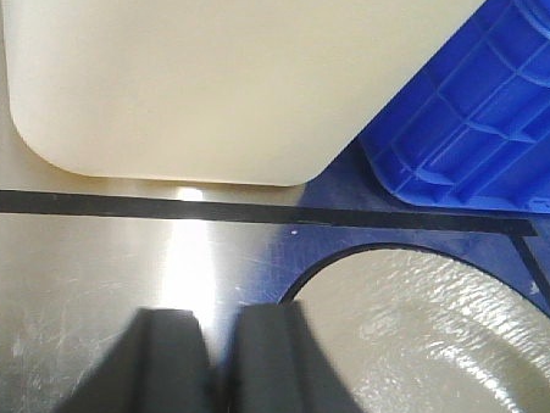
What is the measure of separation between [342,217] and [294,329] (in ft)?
1.094

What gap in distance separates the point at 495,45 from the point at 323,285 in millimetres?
188

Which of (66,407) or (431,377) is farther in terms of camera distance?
(431,377)

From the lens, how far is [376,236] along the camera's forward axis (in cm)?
43.7

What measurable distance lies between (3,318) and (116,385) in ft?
0.764

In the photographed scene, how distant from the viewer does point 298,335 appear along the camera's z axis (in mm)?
102

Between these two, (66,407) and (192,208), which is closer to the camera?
(66,407)

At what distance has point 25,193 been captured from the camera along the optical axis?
1.093 ft

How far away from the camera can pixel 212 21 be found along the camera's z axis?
25.7 centimetres

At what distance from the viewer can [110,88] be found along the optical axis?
27.7 cm

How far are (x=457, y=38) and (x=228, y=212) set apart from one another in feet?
0.605

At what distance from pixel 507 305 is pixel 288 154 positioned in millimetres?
147

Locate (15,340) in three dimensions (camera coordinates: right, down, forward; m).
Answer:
(-0.126, 0.066, 0.286)

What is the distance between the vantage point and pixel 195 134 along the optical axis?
316 mm

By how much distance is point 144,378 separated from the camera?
3.59 inches

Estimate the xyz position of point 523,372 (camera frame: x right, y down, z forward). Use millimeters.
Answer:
(135, 90, 346)

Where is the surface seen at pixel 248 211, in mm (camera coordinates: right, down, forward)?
(-18, 3, 395)

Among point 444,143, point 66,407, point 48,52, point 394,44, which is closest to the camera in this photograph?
point 66,407

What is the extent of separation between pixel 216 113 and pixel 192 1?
71 millimetres

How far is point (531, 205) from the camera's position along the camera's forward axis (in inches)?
20.83

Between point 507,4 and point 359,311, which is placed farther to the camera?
point 507,4

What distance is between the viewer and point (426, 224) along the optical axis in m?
0.469

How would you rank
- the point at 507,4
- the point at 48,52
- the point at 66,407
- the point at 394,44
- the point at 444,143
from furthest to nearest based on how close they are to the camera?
the point at 444,143 > the point at 507,4 > the point at 394,44 > the point at 48,52 > the point at 66,407
